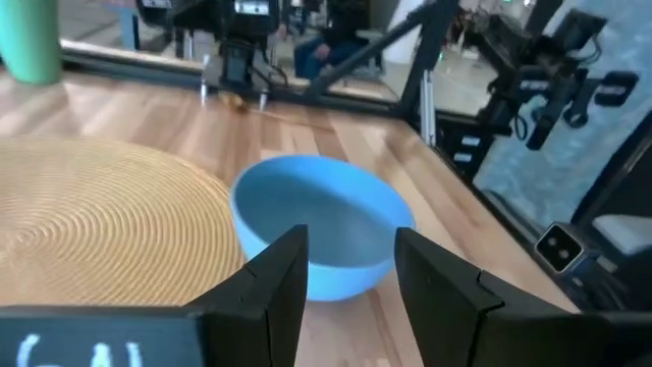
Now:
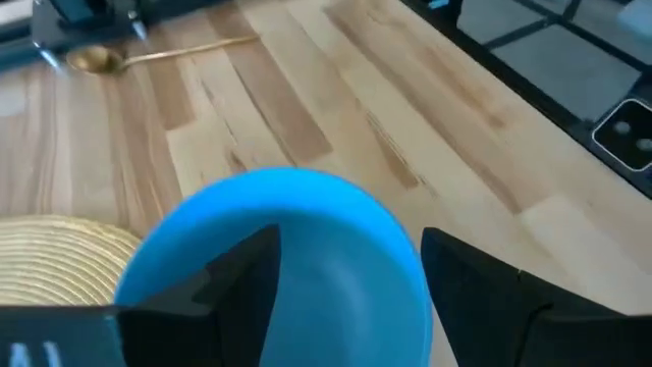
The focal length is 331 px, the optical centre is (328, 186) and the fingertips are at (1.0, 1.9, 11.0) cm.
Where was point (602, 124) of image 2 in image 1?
[541, 239]
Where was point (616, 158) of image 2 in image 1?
[547, 262]
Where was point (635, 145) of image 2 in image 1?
[558, 253]
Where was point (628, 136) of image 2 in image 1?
[555, 246]
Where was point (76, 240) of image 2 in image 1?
[188, 172]
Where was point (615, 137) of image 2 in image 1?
[548, 247]
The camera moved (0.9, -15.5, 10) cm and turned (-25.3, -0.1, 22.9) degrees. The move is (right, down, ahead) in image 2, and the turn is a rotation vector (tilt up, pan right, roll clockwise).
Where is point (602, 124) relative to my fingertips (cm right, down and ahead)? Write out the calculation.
In image 1: (541, 239)
Lens distortion: small
Corrected for the turn = (541, 239) rotated by (25.3, 0.1, -22.9) degrees = (534, -4)
Disparity in y = -4 - 124 = -128 px
Pixels from centre = -4 - 186 = -190 px
Depth = (focal length × move down - pixels from centre × move ahead) / disparity = (331 × (-15.5) - (-190) × 10) / (-128) = (-5130.5 - (-1900)) / (-128) = -3230.5 / (-128) = 25.2 cm
Right of the camera ≈ 21.2 cm
Down from the camera ≈ -4.7 cm
Offset = (right, down, depth) - fingertips = (21.2, -4.7, 25.2) - (1.0, 1.9, 11.0) = (20.2, -6.6, 14.2) cm
Would closing now pinch that exact spot? no
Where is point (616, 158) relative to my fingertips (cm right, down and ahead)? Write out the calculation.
In image 1: (547, 262)
Lens distortion: small
Corrected for the turn = (547, 262) rotated by (25.3, 0.1, -22.9) degrees = (543, 19)
Disparity in y = 19 - 158 = -139 px
Pixels from centre = 19 - 186 = -167 px
Depth = (focal length × move down - pixels from centre × move ahead) / disparity = (331 × (-15.5) - (-167) × 10) / (-139) = (-5130.5 - (-1670)) / (-139) = -3460.5 / (-139) = 24.9 cm
Right of the camera ≈ 22.0 cm
Down from the camera ≈ -2.1 cm
Offset = (right, down, depth) - fingertips = (22.0, -2.1, 24.9) - (1.0, 1.9, 11.0) = (21.0, -4.0, 13.9) cm
Would closing now pinch that exact spot? no
